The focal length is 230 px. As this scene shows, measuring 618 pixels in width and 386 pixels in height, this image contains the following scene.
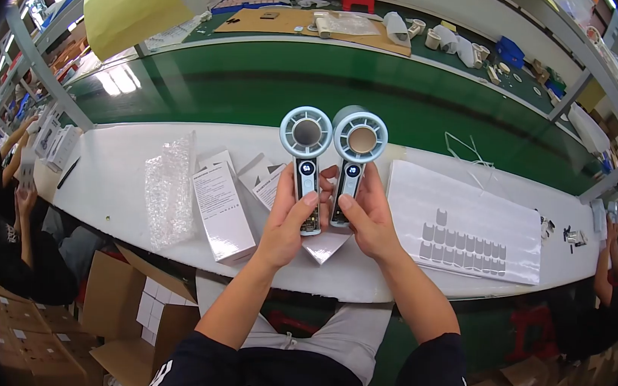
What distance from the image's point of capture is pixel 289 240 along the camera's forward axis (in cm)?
26.0

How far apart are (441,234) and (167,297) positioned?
37.40 inches

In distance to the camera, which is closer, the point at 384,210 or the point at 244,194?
the point at 384,210

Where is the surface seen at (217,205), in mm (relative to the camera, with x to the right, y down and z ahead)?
(-146, 20, 348)

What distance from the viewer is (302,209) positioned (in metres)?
0.259

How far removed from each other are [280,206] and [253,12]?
1.041m

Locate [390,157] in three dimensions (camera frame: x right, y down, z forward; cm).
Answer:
(17.4, -7.7, 47.3)

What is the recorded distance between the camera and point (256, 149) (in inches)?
18.01

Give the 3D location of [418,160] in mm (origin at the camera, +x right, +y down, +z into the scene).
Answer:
(239, -71, 465)

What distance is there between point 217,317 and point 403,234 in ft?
1.118

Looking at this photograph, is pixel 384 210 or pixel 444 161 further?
pixel 444 161

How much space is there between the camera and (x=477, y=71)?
27.29 inches

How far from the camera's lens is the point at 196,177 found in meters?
0.370

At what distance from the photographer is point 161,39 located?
78.7cm

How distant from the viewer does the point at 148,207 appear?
396 mm

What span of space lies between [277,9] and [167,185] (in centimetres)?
95.5

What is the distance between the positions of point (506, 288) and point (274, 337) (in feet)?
1.925

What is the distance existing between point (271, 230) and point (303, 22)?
88.2 cm

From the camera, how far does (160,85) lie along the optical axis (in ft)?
3.404

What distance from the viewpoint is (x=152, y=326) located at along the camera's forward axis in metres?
0.665
